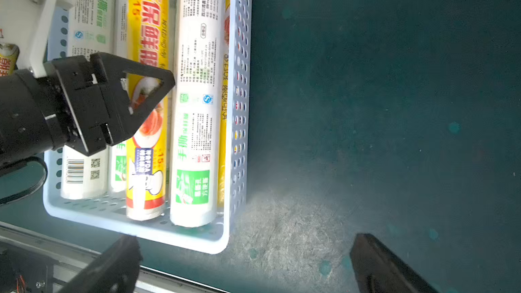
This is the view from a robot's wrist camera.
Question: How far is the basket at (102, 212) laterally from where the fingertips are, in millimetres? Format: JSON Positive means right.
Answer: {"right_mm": -162}

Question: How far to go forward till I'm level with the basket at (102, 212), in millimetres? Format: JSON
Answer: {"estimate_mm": 131}

